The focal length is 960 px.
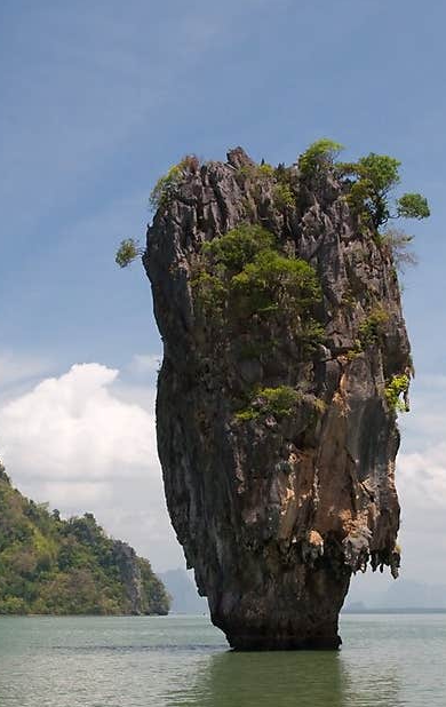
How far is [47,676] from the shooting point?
30427 mm

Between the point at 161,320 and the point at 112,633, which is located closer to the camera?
the point at 161,320

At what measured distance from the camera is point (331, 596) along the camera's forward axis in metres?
40.9

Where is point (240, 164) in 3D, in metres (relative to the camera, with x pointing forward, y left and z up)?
(46.32, -0.92, 8.54)

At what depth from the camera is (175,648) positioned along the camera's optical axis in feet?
158

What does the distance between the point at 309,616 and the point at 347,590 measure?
2172 mm

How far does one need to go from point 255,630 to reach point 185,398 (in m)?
11.2

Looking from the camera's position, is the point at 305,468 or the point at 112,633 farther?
the point at 112,633

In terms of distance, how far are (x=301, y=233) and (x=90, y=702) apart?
87.1ft

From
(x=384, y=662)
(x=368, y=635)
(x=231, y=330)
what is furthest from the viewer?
(x=368, y=635)

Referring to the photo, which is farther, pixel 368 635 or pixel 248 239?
pixel 368 635

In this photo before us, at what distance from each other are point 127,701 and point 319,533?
18.6 m

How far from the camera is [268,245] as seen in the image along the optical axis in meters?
41.7

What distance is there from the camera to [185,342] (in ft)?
145

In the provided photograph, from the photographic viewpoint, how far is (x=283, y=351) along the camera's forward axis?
133 ft

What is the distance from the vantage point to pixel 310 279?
40743 millimetres

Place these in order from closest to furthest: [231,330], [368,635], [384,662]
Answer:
[384,662] → [231,330] → [368,635]

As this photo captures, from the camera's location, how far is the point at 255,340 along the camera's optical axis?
40.9m

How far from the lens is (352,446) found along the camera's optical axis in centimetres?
4020

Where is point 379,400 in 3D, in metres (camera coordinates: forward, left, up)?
(40.97, -6.71, -2.02)

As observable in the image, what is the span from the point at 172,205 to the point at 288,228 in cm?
548

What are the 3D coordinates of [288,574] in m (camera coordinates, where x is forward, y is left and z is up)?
(40.04, -2.79, -9.43)

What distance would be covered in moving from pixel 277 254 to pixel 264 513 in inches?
423
